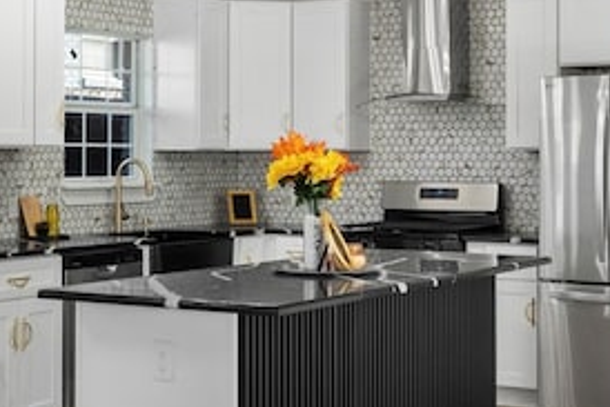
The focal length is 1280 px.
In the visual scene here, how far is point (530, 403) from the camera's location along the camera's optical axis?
699 cm

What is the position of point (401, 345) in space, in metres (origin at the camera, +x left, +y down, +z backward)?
(-0.37, 0.54, -4.90)

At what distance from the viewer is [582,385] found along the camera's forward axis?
6.54 meters

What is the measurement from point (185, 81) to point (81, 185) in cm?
93

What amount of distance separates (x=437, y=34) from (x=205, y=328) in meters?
3.71

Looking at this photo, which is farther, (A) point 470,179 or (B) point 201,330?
(A) point 470,179

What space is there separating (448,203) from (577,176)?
118cm

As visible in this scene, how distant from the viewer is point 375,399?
4.70 meters

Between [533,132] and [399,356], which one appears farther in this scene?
[533,132]

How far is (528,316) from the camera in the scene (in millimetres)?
6882

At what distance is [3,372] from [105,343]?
70.3 inches

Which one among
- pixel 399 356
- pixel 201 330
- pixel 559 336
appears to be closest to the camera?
pixel 201 330

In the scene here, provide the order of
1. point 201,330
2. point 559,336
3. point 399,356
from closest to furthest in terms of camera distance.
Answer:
point 201,330, point 399,356, point 559,336

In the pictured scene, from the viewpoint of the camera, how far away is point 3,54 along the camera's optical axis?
607cm

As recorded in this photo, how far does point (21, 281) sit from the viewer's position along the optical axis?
5.90m

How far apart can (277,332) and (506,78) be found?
3557 mm

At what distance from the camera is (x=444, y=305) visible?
17.3 ft

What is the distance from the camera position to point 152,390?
13.4 feet

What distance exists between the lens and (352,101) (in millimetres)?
7716

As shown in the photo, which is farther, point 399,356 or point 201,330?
point 399,356

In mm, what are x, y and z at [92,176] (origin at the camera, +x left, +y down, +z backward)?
(1218, -153, -7299)

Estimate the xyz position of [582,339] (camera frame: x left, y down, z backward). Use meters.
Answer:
(-1.40, 0.69, -6.54)

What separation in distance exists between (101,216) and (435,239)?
1.89 meters
